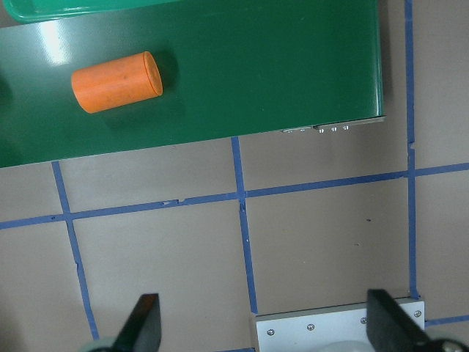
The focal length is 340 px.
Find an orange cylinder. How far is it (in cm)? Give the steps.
Pixel: (114, 83)
Endpoints: (74, 94), (158, 72)
Span in pixels = sqrt((158 - 74)^2 + (94 - 72)^2) = 87 px
Physical span: about 8.9 cm
Distance = focal length * physical span / span in pixels = 340 * 8.9 / 87 = 34.8 cm
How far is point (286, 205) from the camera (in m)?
0.479
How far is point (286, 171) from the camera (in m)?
0.469
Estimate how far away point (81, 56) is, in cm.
37.3
